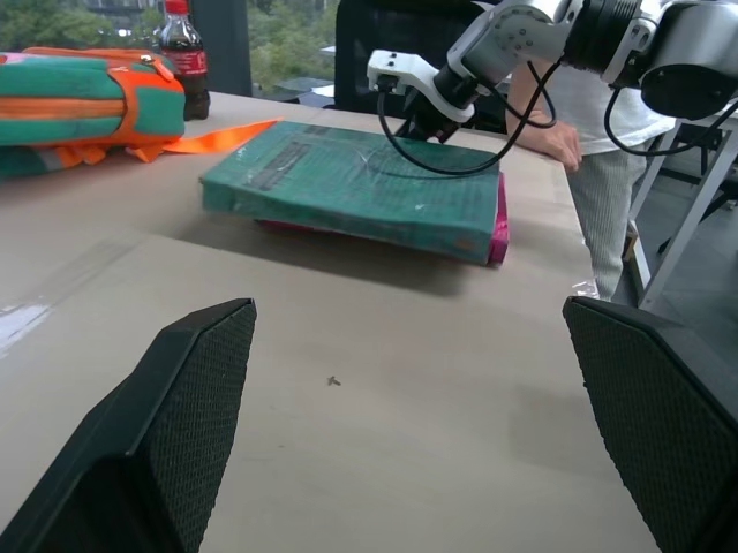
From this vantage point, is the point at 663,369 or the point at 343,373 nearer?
the point at 663,369

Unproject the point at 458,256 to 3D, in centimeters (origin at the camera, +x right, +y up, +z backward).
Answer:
(6.8, 1.7, -34.9)

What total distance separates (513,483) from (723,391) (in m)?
0.18

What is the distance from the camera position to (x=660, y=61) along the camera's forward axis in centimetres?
32.9

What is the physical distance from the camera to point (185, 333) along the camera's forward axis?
0.248 feet

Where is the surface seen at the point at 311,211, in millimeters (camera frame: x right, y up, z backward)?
(-44, 52, -352)

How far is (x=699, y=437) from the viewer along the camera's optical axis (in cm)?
6.2

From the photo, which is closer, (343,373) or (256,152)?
(343,373)

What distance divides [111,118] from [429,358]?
41.9cm

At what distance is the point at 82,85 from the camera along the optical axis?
0.44 m

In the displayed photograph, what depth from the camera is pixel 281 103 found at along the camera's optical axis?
737 millimetres

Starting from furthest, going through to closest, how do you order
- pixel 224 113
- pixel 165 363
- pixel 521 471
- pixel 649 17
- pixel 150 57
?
pixel 224 113
pixel 150 57
pixel 649 17
pixel 521 471
pixel 165 363

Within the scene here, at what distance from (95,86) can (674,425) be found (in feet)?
1.77

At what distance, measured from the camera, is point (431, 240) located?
345mm

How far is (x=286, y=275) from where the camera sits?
0.34 meters

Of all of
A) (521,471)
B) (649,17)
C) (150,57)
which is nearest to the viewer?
(521,471)

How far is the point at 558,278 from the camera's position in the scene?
376 millimetres

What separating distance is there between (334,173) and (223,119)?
1.115 ft

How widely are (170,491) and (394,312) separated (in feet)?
0.86

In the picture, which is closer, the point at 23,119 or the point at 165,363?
the point at 165,363

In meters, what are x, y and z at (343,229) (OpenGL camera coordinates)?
(-0.020, 0.037, -0.353)

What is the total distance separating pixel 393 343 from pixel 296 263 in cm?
11.2

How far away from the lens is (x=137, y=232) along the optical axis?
1.226 feet
